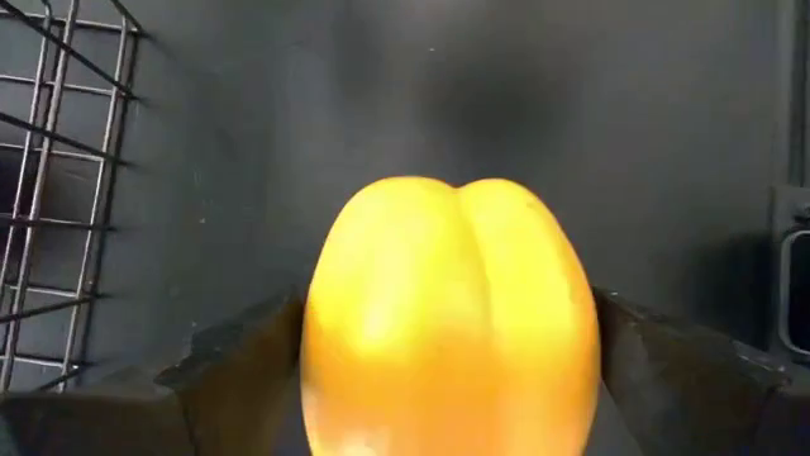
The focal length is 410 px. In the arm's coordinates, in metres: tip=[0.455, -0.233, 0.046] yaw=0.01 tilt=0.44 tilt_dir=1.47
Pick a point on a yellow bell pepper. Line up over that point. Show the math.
Yellow bell pepper: pixel (451, 342)
Spot straight below the gripper: (446, 303)
Error right in the image ≈ -0.003 m
Error up in the image ≈ -0.006 m
Image right, in the arm's axes = (cos(yaw), sin(yaw)) = (cos(0.01), sin(0.01)) = (1.000, 0.010)
Image up, in the arm's axes = (-sin(yaw), cos(yaw)) = (-0.010, 1.000)
Move = error right · image right + error up · image up = -0.003 · (1.000, 0.010) + (-0.006) · (-0.010, 1.000) = (-0.003, -0.006) m
New position = tip + move = (0.455, -0.233) + (-0.003, -0.006) = (0.452, -0.239) m
Distance to move = √((-0.003)² + (-0.006)²) = 0.007 m
Already lined up (within 0.02 m)? 0.007 < 0.02, so yes
